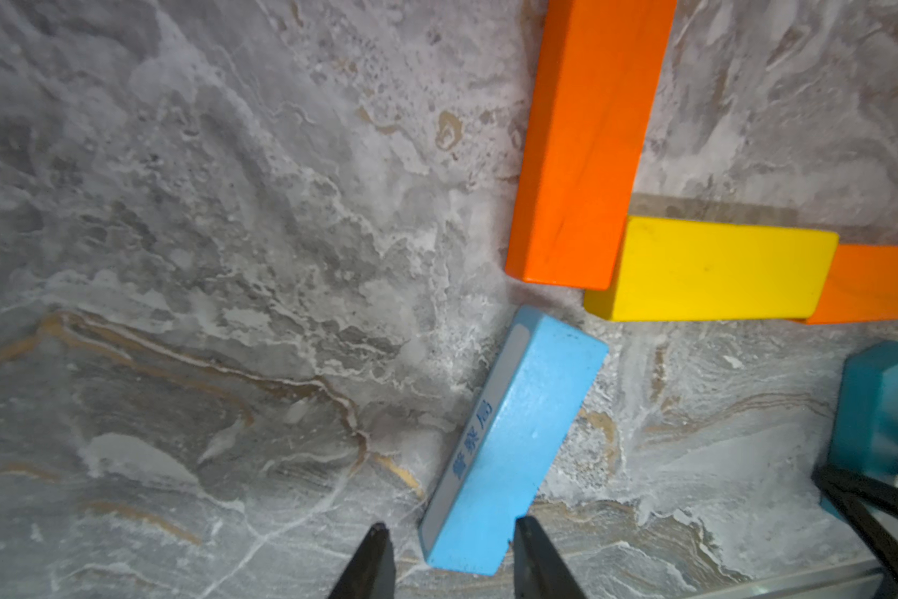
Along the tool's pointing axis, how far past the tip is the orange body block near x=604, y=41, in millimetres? 44 millimetres.
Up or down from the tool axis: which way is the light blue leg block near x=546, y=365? Up.
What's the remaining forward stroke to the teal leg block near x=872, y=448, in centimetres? 6.6 centimetres.
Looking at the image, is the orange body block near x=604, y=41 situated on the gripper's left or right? Right.
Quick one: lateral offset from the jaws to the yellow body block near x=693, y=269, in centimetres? 7.5 centimetres to the right.
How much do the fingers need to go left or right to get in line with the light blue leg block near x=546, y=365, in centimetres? 2.8 centimetres to the right.
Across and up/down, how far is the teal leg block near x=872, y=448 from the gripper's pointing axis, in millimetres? 199 millimetres to the right, 36 millimetres down.
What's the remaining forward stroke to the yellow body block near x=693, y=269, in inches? 1.8 inches.
